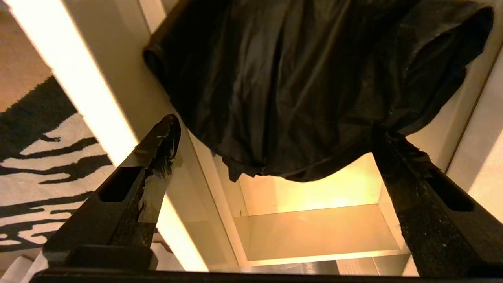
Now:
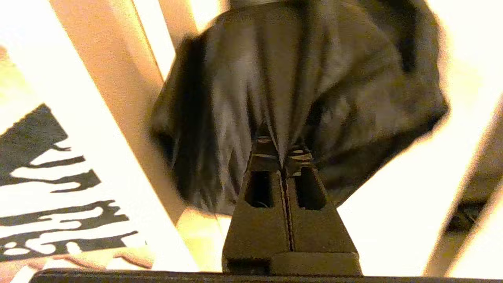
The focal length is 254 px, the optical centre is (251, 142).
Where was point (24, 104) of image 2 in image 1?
[11, 94]
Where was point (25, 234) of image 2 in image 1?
[17, 224]
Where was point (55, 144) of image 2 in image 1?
[45, 134]
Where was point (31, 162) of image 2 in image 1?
[20, 152]
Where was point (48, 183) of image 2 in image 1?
[38, 173]
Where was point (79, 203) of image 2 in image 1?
[70, 193]
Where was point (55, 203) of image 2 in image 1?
[46, 193]
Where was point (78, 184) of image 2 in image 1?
[69, 174]
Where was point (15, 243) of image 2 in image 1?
[6, 235]
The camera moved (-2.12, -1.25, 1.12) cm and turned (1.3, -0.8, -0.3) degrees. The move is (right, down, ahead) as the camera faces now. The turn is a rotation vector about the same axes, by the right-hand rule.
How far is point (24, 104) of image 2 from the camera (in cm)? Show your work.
Match in image 1: (11, 94)
Lens distortion: small
With the camera's turn undone = (11, 94) rotated by (-1.3, 0.8, 0.3) degrees = (19, 99)
Parallax in x = 19 - 24 = -5 px, too small to triangulate
Estimated depth ≈ 52.9 cm
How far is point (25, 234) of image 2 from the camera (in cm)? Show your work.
Match in image 1: (17, 224)
Lens distortion: small
With the camera's turn undone = (17, 224) rotated by (-1.3, 0.8, 0.3) degrees = (21, 228)
Parallax in y = 228 - 234 = -6 px, too small to triangulate
Estimated depth ≈ 79.0 cm
